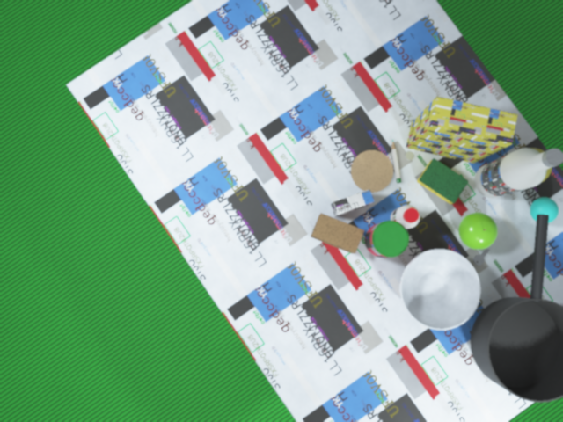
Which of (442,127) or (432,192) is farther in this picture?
(432,192)

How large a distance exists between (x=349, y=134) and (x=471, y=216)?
1.030 feet

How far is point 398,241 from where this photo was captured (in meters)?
1.19

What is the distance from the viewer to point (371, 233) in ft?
3.98

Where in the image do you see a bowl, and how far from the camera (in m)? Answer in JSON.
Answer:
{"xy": [440, 289], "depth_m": 1.289}

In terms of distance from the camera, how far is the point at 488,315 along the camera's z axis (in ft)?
4.04

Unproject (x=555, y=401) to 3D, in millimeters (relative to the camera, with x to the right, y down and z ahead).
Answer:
(861, 599, 1878)

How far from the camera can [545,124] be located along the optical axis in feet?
6.41

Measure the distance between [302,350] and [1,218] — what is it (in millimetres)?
1172

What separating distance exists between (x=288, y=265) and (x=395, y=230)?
25.0cm

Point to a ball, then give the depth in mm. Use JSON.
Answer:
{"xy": [544, 208], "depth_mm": 1253}

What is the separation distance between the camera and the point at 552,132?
195.1 cm

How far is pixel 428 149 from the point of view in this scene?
1.29 m

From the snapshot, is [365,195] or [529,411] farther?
[529,411]

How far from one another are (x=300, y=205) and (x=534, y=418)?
1.15 metres

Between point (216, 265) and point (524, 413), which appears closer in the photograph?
point (216, 265)

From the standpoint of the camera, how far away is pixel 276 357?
127.9cm

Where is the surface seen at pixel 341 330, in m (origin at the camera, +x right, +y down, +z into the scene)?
(0.130, 0.256, 1.284)

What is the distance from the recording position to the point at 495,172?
1.19 m
